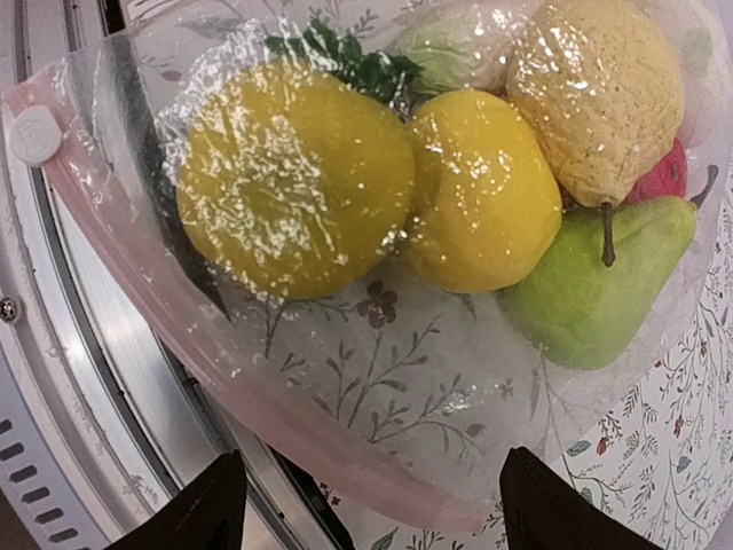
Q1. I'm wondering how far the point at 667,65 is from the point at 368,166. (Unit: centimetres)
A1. 10.9

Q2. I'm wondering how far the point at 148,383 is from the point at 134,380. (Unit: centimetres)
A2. 0.6

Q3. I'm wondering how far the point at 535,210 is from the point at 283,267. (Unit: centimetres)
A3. 7.7

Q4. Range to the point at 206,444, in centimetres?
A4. 13.5

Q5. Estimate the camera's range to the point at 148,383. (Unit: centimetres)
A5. 13.1

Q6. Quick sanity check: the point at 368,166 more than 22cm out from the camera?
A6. no

